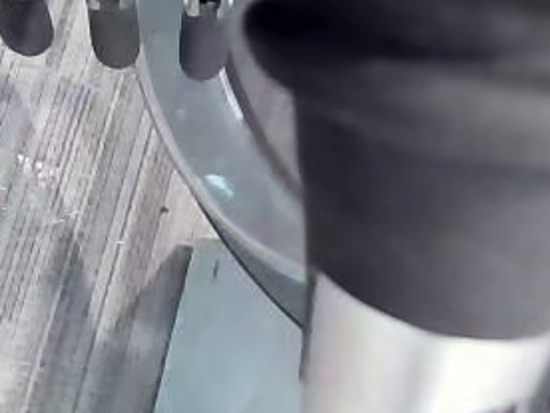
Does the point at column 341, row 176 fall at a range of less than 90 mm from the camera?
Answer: yes
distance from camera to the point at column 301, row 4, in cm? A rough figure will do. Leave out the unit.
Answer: 6
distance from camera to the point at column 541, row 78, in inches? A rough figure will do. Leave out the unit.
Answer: 2
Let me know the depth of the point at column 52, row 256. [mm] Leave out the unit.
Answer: 600
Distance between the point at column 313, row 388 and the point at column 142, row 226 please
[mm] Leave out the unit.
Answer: 609
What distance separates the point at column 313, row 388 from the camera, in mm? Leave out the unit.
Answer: 78
